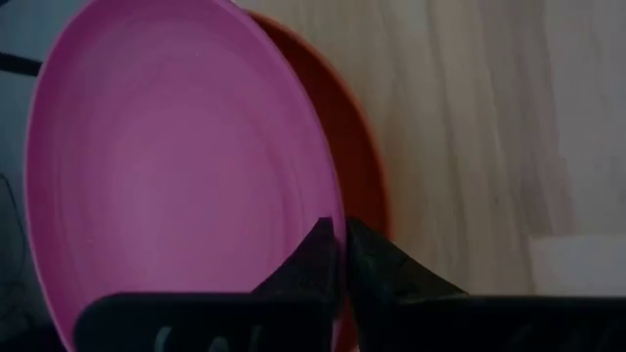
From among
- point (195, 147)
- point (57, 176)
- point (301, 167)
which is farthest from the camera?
point (57, 176)

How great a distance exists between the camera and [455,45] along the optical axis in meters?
0.178

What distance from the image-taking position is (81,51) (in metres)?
0.158

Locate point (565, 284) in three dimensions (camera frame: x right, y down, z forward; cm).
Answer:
(13.6, 5.7, 17.0)

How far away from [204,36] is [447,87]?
13.3cm

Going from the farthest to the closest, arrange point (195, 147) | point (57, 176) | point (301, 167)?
point (57, 176), point (195, 147), point (301, 167)

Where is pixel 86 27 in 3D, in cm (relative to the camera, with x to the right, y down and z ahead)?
(-11.1, -7.3, 15.2)

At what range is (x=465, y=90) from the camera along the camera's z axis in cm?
17.9

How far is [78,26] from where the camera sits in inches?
5.99

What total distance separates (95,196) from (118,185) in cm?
1.8

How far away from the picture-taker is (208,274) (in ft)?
0.497

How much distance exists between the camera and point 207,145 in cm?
14.6

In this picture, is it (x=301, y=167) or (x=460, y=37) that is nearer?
(x=301, y=167)

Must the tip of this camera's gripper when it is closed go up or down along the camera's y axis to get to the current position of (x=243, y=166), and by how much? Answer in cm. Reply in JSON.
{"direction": "up", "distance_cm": 2.5}

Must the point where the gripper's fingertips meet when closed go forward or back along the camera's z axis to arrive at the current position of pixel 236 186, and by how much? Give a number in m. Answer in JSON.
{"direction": "forward", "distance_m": 0.033}

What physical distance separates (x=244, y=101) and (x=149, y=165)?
2.56 inches

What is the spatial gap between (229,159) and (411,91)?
11.6 centimetres

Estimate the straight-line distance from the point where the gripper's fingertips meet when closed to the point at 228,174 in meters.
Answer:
0.064

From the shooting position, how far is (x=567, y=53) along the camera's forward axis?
160 millimetres

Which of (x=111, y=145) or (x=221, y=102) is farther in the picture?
(x=111, y=145)

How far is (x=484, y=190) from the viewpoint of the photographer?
0.180 m

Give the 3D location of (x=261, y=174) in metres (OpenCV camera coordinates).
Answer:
(-0.023, -0.002, 0.138)

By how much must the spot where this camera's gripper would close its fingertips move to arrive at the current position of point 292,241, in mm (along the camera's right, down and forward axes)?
(-19, 7, 23)

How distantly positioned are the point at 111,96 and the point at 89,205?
6.2 cm

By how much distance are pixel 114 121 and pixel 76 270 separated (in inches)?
3.37

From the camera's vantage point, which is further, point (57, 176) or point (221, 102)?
point (57, 176)

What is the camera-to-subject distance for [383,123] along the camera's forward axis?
197 millimetres
